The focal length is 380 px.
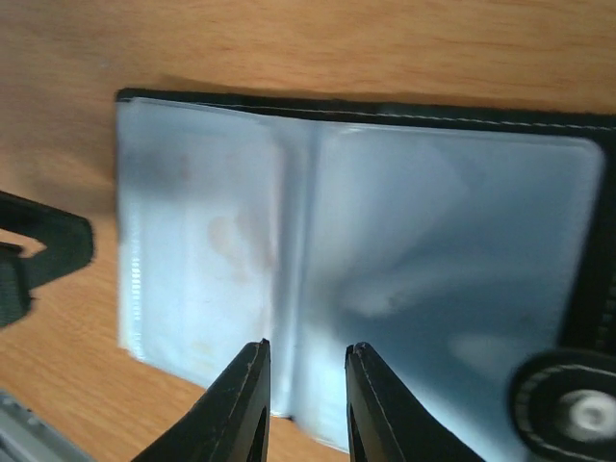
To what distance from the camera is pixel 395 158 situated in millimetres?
91

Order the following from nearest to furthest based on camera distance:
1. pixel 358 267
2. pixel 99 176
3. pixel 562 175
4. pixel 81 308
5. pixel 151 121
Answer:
pixel 562 175 → pixel 358 267 → pixel 151 121 → pixel 99 176 → pixel 81 308

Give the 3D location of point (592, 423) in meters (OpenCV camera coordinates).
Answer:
(0.056, 0.038, 0.074)

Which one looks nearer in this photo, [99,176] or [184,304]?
[184,304]

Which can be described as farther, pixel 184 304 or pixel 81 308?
pixel 81 308

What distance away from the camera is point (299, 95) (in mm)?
105

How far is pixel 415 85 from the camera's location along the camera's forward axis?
91mm

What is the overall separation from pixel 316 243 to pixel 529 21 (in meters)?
0.070

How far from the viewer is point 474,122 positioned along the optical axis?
8.4 centimetres

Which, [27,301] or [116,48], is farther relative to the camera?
[116,48]

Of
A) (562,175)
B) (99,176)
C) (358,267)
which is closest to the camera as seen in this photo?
(562,175)

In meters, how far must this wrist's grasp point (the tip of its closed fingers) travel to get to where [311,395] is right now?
0.027

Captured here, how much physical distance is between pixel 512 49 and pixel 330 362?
9.1 cm

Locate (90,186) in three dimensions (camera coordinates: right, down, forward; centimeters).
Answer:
(-8.9, -1.8, 15.7)

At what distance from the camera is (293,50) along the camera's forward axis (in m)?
0.104

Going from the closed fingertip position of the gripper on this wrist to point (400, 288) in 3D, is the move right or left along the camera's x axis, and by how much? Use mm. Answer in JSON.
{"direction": "right", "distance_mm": 24}

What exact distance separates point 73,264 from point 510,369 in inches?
5.33

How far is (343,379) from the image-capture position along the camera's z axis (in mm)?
110

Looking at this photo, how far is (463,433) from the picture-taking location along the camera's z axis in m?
0.097

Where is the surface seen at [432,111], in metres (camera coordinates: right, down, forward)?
(0.030, -0.027, 0.088)

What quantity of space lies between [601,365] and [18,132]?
8.93 inches

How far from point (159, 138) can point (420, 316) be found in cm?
9.6

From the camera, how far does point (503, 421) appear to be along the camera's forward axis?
92mm

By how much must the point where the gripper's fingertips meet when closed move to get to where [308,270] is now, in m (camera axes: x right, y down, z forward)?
(0.000, -0.022, 0.013)

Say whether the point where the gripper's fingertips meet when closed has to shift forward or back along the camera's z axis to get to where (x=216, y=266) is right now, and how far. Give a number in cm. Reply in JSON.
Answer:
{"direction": "forward", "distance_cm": 2.7}

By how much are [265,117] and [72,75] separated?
96 millimetres

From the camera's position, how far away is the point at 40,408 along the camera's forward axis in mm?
221
